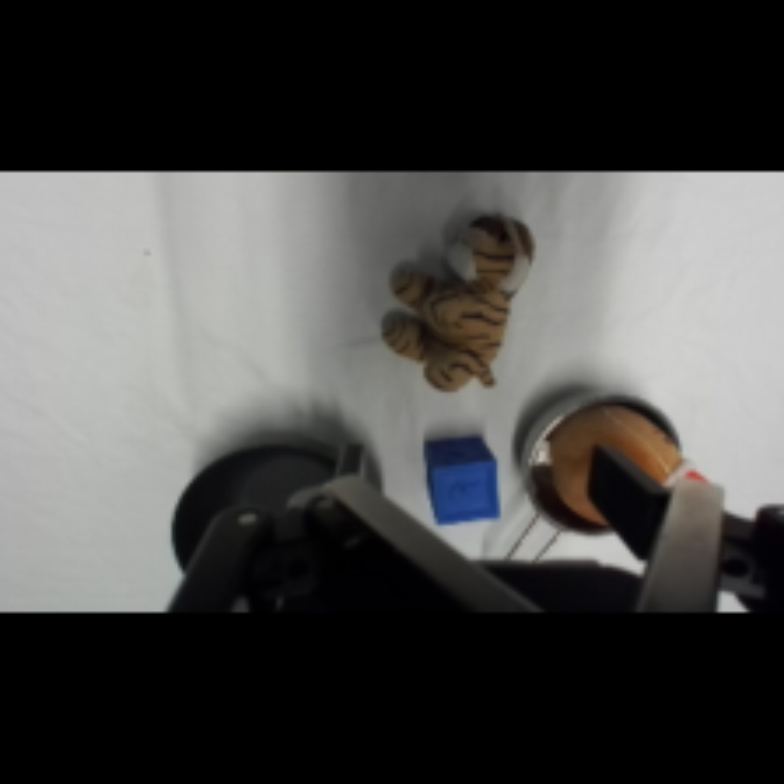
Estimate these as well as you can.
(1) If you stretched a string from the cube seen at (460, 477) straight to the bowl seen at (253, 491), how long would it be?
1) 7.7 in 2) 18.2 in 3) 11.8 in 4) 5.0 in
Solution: 1
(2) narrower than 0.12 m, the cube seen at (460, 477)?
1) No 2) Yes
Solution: 2
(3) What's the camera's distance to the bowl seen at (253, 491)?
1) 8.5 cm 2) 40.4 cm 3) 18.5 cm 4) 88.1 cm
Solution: 2
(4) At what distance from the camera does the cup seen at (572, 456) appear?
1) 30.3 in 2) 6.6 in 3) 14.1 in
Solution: 3
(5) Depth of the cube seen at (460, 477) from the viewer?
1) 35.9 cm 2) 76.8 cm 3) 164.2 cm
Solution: 1
